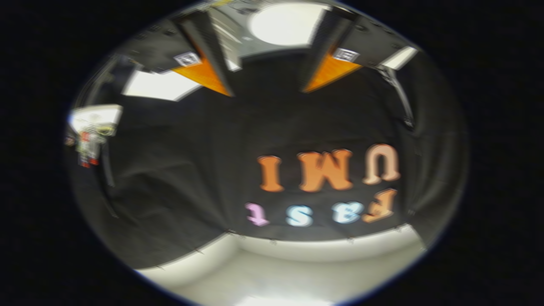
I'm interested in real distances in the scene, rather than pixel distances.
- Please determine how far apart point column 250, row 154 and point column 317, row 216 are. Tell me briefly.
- That's roughly 33.5 in.
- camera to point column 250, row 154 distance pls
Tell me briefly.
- The depth is 44.3 in.
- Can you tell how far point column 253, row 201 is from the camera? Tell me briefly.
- It's about 46.9 in away.
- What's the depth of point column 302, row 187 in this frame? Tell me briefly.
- 40.2 in, roughly.
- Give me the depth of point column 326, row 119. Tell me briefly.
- Point column 326, row 119 sits about 37.0 in away.
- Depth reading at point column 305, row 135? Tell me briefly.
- 38.9 in or so.
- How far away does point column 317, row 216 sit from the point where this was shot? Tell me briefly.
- About 40.1 in from the camera.
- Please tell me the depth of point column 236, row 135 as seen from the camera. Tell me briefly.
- I'd say 44.9 in.
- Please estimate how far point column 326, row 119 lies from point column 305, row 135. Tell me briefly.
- About 8.3 in.
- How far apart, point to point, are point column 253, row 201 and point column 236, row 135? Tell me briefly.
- Somewhere around 27.3 in.
